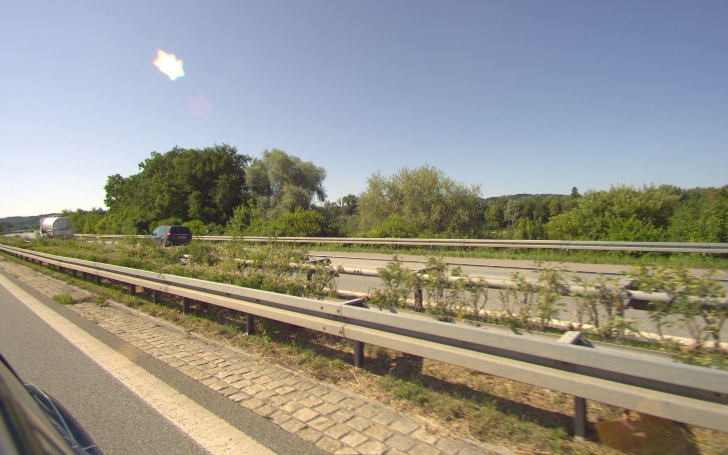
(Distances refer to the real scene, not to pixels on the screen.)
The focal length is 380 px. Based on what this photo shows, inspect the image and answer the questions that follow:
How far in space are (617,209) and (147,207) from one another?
67.3m

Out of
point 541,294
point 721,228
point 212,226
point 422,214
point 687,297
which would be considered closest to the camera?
point 687,297

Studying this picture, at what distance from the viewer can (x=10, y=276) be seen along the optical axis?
13744 mm

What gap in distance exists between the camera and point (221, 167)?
56.2 meters

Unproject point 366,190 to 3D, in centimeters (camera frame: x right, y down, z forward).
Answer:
(80, -341, 3761)

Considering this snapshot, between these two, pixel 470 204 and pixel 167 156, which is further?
pixel 167 156

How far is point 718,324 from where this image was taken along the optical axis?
2612 millimetres

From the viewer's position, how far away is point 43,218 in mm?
59500

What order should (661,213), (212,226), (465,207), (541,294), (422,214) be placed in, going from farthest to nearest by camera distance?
(212,226), (465,207), (422,214), (661,213), (541,294)

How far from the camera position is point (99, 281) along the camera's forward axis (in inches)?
411

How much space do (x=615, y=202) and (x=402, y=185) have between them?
60.2 ft

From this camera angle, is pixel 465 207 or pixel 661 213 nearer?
pixel 661 213

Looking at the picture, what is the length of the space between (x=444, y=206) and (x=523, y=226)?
10921 mm

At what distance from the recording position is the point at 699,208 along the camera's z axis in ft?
52.7

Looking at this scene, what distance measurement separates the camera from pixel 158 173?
221 ft

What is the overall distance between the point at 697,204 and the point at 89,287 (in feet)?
72.6

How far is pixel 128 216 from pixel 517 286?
66.2 meters

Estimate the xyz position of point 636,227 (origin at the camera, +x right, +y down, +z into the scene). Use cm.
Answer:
(1217, 6, 1653)

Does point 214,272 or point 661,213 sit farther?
point 661,213

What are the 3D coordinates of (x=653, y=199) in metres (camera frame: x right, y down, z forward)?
(15.03, -1.31, 19.30)

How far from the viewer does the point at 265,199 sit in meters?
54.8

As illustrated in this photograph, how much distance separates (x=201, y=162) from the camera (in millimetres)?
58465

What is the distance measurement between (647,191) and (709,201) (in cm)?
392
